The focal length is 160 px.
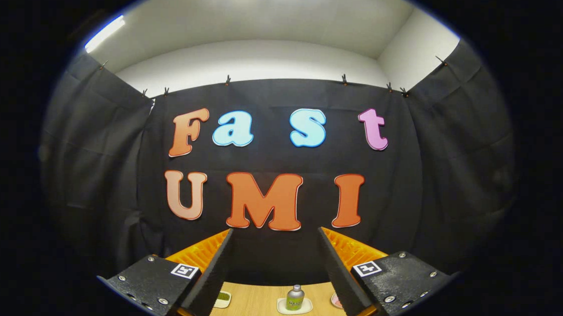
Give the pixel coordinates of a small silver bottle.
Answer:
(295,296)

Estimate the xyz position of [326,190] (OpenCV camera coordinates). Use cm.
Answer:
(19.4, 15.8, 67.0)

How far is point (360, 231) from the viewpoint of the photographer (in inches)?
24.74

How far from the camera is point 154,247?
0.64 meters

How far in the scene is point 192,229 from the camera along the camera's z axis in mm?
678

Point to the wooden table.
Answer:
(257, 308)

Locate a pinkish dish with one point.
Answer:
(336, 301)

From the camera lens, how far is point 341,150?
70.8 centimetres

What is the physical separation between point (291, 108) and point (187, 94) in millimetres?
735

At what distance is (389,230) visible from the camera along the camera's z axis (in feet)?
1.98

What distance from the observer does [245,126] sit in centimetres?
77.1

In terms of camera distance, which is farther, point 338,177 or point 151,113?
point 151,113

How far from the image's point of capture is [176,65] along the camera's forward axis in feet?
5.50

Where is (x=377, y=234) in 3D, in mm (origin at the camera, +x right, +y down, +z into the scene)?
(474, 426, 617)

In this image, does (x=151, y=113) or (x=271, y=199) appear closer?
(x=271, y=199)

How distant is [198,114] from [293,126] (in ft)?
1.78

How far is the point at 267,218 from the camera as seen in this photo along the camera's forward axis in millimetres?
664

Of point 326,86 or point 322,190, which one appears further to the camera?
point 326,86

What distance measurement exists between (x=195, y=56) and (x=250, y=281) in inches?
115.17

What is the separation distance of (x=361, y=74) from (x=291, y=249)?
2.15 metres
